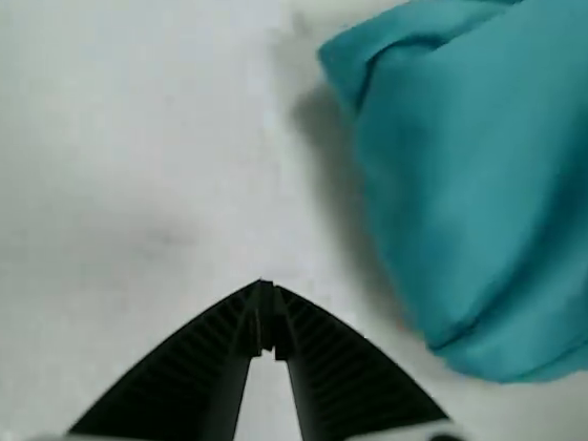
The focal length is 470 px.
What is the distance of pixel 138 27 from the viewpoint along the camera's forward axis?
162 mm

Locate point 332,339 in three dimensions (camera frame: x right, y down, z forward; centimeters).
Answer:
(0.9, 2.7, 10.6)

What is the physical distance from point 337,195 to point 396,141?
0.109ft

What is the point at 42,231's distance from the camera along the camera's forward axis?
0.587ft

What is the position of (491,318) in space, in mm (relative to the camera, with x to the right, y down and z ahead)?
(66, 33, 157)

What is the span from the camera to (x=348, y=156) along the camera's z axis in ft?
0.539

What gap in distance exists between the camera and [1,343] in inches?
7.49

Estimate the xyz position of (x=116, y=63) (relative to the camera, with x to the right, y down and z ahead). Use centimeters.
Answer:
(-6.1, -5.4, 16.5)

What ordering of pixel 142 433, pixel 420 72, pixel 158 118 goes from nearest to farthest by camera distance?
pixel 142 433 < pixel 420 72 < pixel 158 118

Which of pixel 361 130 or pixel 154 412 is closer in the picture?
pixel 154 412

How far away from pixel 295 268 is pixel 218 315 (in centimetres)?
6.3

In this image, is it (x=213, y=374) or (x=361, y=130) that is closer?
(x=213, y=374)

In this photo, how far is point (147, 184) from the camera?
0.172 m

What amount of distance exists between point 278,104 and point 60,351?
0.129 meters

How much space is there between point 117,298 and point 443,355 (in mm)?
122

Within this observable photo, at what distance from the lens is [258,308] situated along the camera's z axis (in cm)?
12.0

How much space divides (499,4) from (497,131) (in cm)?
3.9

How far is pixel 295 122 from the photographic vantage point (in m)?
0.163

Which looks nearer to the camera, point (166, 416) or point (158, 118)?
point (166, 416)

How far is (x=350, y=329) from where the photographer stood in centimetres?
11.0

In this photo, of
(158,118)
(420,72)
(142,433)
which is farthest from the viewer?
(158,118)

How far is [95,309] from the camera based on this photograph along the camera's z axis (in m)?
0.184

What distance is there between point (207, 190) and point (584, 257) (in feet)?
0.422
